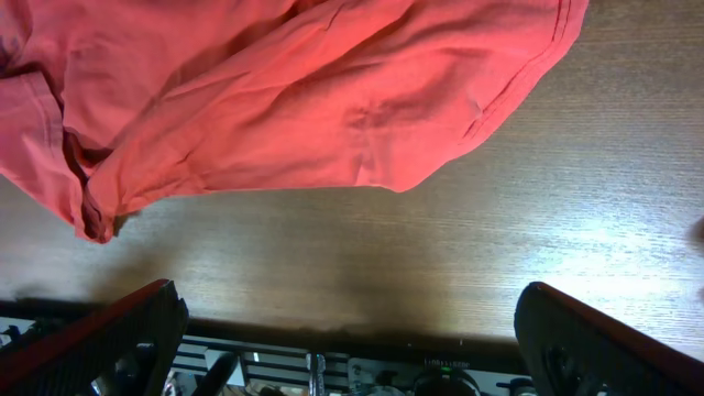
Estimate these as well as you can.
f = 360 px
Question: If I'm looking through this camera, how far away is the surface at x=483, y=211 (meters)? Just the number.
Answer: 0.322

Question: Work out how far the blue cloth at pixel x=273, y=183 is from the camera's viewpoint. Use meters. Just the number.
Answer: no blue cloth visible

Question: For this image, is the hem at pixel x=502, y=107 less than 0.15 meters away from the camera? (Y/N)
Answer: N

